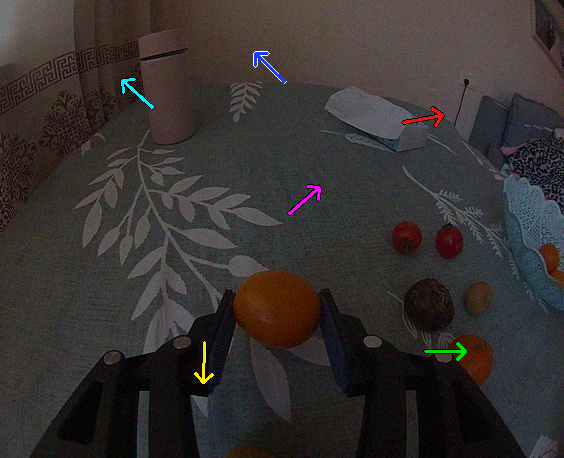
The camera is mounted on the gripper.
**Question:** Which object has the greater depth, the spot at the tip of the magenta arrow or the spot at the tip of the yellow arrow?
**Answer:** The spot at the tip of the magenta arrow.

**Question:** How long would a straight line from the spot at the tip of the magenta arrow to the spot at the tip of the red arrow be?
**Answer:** 1357 millimetres.

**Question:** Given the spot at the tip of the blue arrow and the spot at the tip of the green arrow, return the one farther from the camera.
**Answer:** The spot at the tip of the blue arrow.

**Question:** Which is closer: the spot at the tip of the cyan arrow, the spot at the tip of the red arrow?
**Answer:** The spot at the tip of the cyan arrow.

